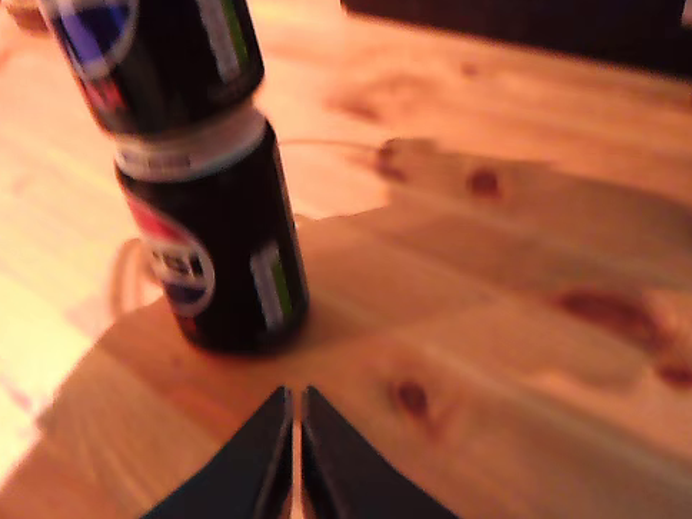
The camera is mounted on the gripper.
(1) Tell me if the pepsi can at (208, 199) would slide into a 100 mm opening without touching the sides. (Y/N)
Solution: Y
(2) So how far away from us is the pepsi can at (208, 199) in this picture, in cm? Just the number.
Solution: 23.8
